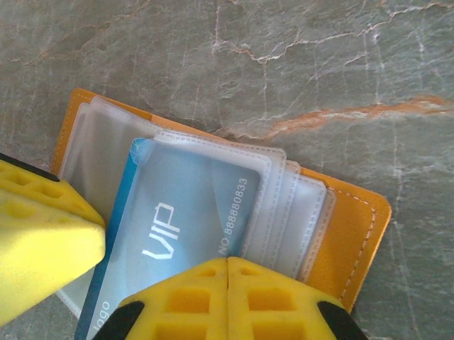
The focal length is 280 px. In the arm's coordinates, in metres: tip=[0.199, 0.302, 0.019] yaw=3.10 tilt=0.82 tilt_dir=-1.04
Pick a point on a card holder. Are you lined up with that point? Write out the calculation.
Card holder: at (362, 214)
Spot straight below the gripper: (240, 269)
Error right in the image ~ 0.042 m
Error up in the image ~ 0.019 m
Image right, in the arm's axes = (cos(yaw), sin(yaw)) = (cos(3.10), sin(3.10)) = (-0.999, 0.042)
Image up, in the arm's axes = (-sin(yaw), cos(yaw)) = (-0.042, -0.999)
Move = error right * image right + error up * image up = 0.042 * (-0.999, 0.042) + 0.019 * (-0.042, -0.999) = (-0.043, -0.017) m
New position = tip + move = (0.199, 0.302) + (-0.043, -0.017) = (0.156, 0.285) m
Length of the move = sqrt((-0.043)**2 + (-0.017)**2) = 0.046 m
Lined up (within 0.02 m)? 0.046 >= 0.02, so no
